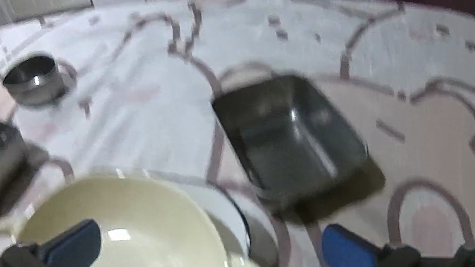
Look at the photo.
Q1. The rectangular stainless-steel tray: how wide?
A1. 10.6 cm.

